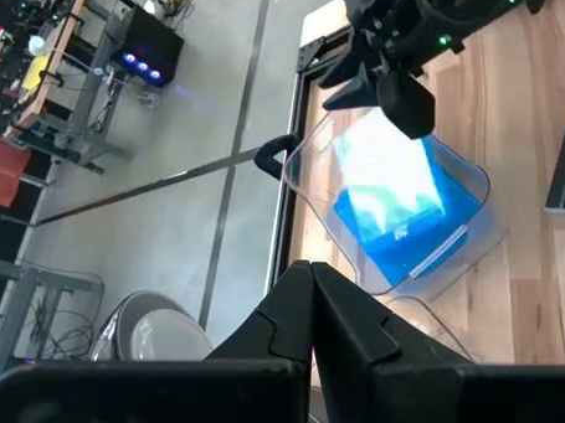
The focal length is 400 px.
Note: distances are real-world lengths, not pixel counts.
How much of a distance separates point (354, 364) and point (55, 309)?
3.388 meters

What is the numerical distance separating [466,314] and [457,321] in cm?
1.3

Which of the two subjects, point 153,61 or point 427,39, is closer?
point 427,39

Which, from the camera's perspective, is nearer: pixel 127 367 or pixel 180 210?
pixel 127 367

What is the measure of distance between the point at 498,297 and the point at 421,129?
0.202 m

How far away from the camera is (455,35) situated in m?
0.352

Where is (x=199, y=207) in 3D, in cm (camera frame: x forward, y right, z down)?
(251.5, -52.1, -2.4)

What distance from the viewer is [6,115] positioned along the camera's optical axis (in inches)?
122.52

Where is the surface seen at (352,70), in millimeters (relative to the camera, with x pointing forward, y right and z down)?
(435, 75, -153)

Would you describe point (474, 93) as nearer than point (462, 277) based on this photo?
No

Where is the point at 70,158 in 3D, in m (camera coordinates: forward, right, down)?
(3.535, -1.882, -0.474)

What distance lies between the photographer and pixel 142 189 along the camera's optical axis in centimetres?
317.6

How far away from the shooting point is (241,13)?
10.375 feet

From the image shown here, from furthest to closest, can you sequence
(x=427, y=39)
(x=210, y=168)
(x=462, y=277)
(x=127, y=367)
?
1. (x=210, y=168)
2. (x=462, y=277)
3. (x=427, y=39)
4. (x=127, y=367)

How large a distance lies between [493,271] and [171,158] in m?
2.833

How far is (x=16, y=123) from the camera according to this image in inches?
116.32

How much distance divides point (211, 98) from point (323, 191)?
2.529 m

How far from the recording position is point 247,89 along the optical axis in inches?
105.37

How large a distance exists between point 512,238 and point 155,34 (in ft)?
12.264

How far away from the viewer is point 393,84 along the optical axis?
1.175 feet

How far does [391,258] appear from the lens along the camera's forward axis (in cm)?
50.7

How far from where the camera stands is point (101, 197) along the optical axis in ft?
12.021

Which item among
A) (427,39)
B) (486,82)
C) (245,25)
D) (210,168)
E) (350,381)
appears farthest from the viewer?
(245,25)
